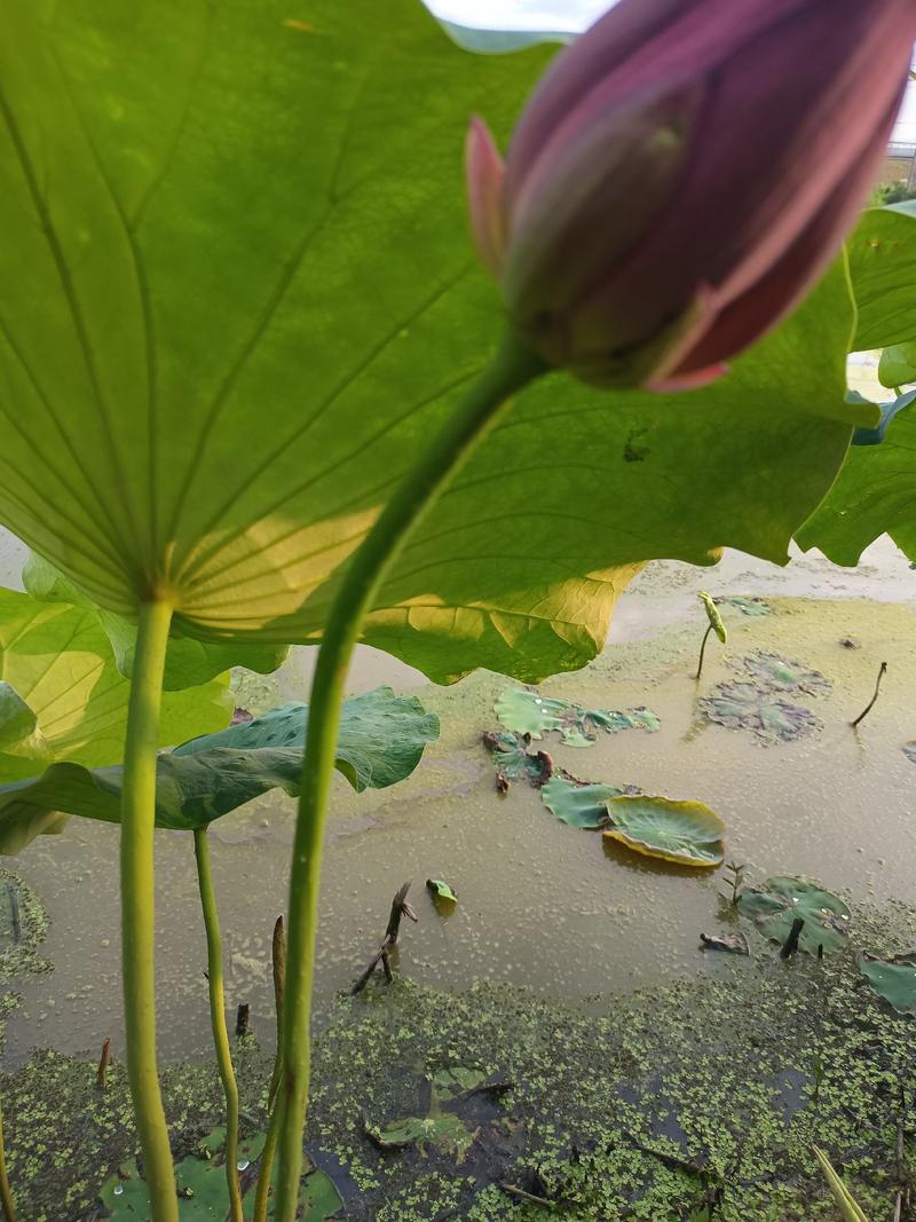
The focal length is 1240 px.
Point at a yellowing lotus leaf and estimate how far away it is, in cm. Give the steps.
Position in the image: (669, 830)
Edge pixels: (608, 814), (725, 845)
Apparent span = √((725 - 608)² + (845 - 814)²) = 121 px
True span ≈ 18.0 cm
Distance = focal length × true span / apparent span = 1240 × 18.0 / 121 = 184.5 cm
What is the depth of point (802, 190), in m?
0.563
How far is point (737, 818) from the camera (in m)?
1.922
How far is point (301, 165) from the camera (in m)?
0.727
